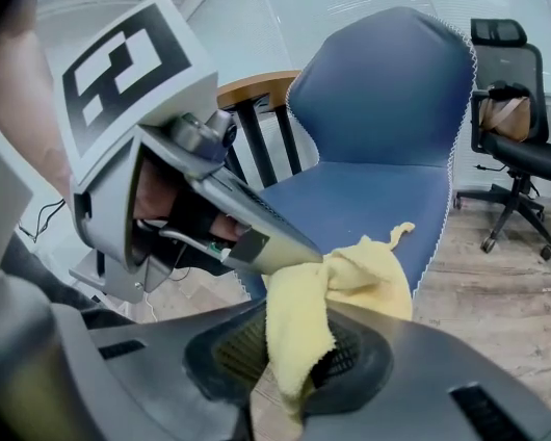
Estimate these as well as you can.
range to the point at (217, 144): 92 millimeters
foreground pick, the point at (277, 145) vs the point at (359, 104): The point at (359, 104)
direct distance the point at (359, 104)–the point at (281, 186): 272 millimeters
the point at (172, 314) depth estimate: 668 millimeters
the point at (281, 186) depth: 401 millimeters
distance between the point at (172, 314) and the point at (277, 145): 1462 millimeters
